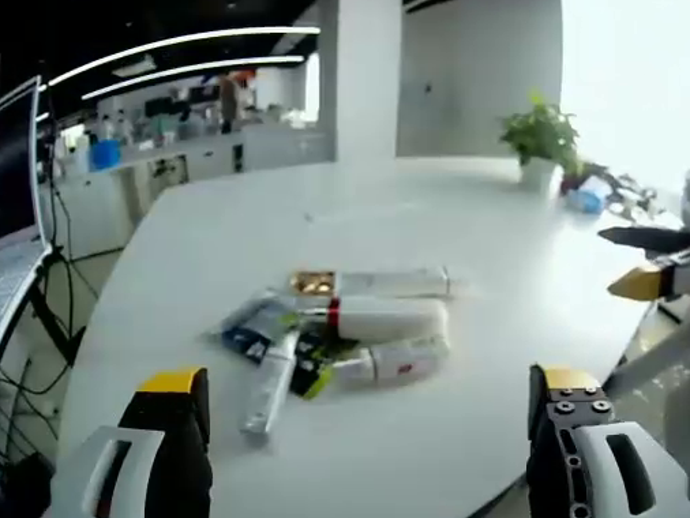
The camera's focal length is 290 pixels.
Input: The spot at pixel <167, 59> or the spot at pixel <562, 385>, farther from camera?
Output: spot at pixel <167, 59>
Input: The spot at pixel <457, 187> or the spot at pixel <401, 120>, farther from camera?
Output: spot at pixel <401, 120>
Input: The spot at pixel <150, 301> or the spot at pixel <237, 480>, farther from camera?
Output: spot at pixel <150, 301>
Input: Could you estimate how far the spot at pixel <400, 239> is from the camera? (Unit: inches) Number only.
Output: 21.5
